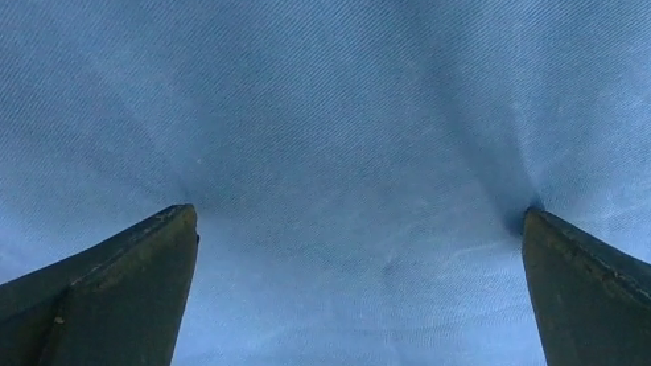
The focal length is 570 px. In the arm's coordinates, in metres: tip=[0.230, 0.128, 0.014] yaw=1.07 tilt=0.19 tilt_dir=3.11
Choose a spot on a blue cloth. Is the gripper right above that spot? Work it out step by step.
Blue cloth: pixel (361, 37)
Spot straight below the gripper: (357, 215)
Offset right in the picture ≈ 0.002 m
Offset up in the picture ≈ 0.053 m
Picture right, in the arm's axes = (cos(yaw), sin(yaw)) = (cos(1.07), sin(1.07)) = (0.480, 0.877)
Picture up, in the arm's axes = (-sin(yaw), cos(yaw)) = (-0.877, 0.480)
Move = offset right × picture right + offset up × picture up = 0.002 × (0.480, 0.877) + 0.053 × (-0.877, 0.480) = (-0.046, 0.027) m
Goal = tip + move = (0.230, 0.128) + (-0.046, 0.027) = (0.184, 0.155) m
Length of the move = √((-0.046)² + 0.027²) = 0.053 m
Lined up (within 0.02 m)? 0.053 ≥ 0.02, so no
